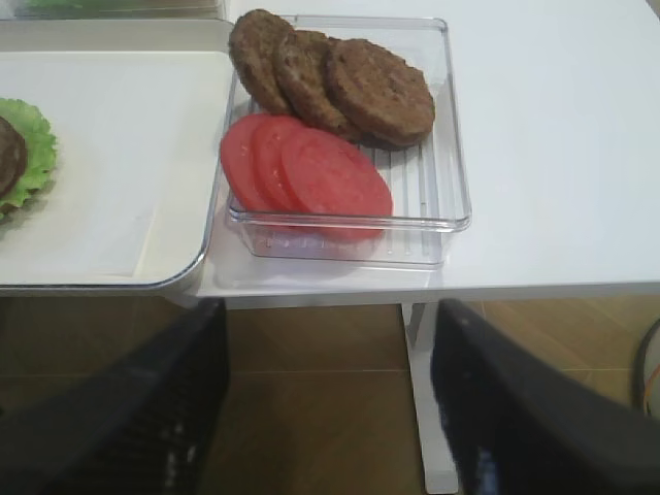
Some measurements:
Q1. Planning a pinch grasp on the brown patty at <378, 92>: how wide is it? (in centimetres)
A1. 8 centimetres

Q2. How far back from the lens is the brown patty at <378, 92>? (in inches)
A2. 14 inches

